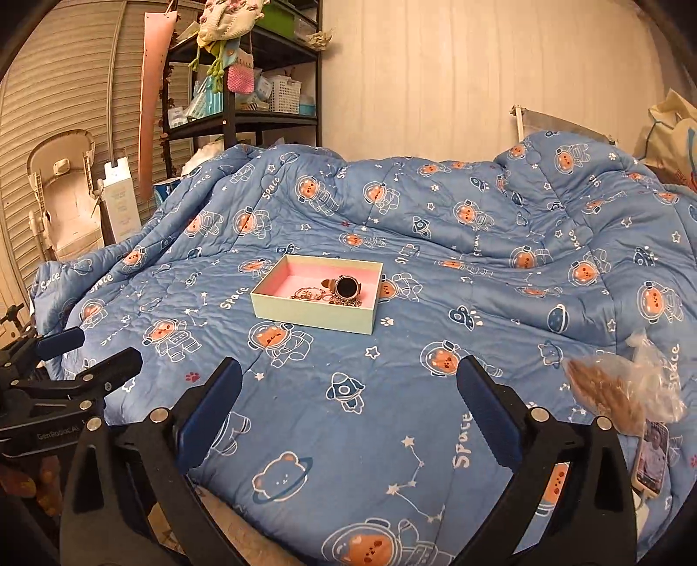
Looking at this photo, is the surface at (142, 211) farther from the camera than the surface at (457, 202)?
Yep.
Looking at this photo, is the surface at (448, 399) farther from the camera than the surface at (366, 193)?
Nope.
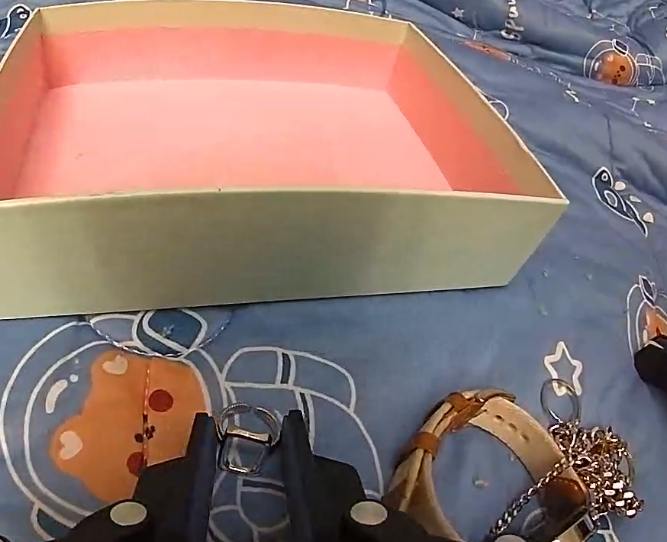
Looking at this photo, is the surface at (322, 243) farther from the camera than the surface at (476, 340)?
Nope.
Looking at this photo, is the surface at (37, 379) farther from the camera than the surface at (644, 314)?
Nope.
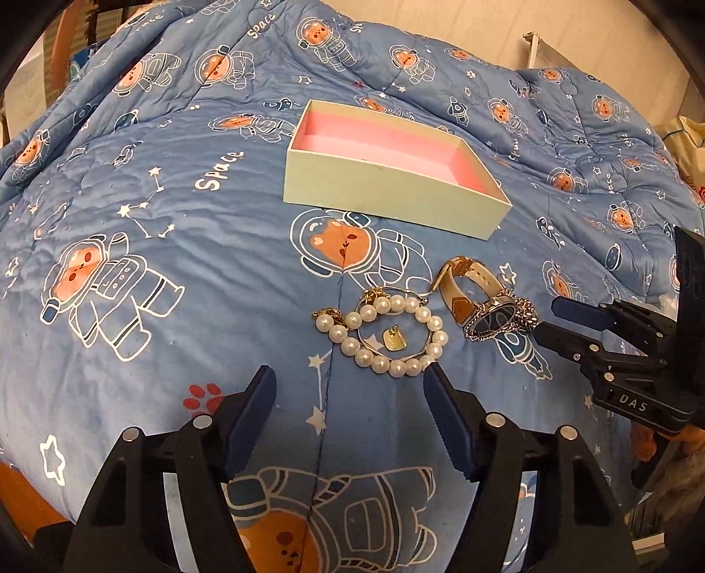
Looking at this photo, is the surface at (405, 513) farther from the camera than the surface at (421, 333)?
Nope.
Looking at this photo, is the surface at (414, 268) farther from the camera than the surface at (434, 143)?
Nope.
